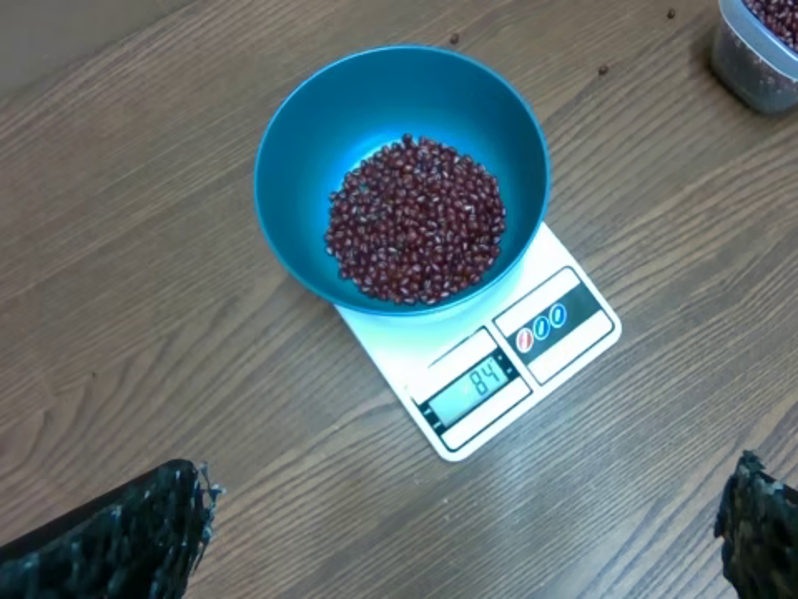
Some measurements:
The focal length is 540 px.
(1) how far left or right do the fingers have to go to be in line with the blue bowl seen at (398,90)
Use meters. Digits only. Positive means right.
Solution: -0.046
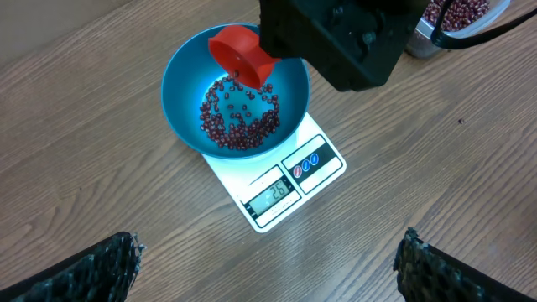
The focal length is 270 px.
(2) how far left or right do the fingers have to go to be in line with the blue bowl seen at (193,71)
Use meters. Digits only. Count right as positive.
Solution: -0.097
